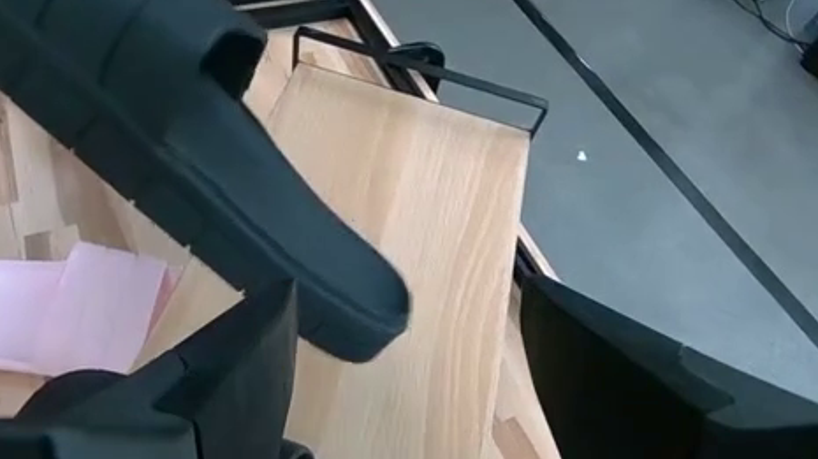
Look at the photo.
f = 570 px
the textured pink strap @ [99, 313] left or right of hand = left
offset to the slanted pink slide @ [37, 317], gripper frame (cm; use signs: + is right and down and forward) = (-25.7, +17.6, +27.3)
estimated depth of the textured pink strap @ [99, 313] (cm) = 41.2
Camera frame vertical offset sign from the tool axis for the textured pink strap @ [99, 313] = down
